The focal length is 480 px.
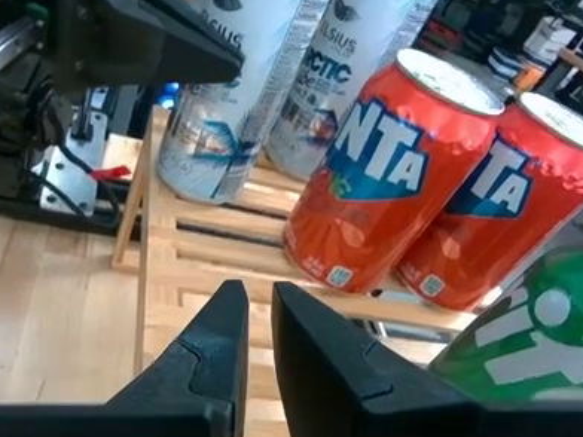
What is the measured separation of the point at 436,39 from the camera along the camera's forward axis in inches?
205.16

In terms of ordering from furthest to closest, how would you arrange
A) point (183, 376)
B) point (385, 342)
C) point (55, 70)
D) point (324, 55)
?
point (324, 55) → point (385, 342) → point (55, 70) → point (183, 376)

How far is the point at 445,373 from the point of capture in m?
0.18

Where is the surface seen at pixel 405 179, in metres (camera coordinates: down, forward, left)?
(-0.018, 0.227, -0.050)

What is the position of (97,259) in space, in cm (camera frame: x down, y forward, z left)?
(3.8, 43.3, 18.2)

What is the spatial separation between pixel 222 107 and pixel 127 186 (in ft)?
0.94

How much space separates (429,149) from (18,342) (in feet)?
1.04

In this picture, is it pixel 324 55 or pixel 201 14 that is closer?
pixel 201 14

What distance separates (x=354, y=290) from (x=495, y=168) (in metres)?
0.09

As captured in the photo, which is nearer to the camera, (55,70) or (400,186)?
(55,70)

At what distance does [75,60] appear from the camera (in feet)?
0.64

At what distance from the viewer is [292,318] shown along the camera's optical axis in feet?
0.28

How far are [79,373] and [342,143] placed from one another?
10.30 inches

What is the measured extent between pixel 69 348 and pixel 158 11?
0.27 metres

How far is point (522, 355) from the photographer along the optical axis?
6.20 inches

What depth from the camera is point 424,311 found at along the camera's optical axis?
0.30 metres

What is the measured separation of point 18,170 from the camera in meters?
0.40

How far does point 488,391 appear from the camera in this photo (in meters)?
0.17

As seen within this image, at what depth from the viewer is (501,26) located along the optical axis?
5096mm

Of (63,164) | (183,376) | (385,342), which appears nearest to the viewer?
(183,376)

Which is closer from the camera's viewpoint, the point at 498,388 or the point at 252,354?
the point at 498,388

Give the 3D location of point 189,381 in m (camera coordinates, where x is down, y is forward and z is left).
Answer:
(0.021, 0.062, 0.013)
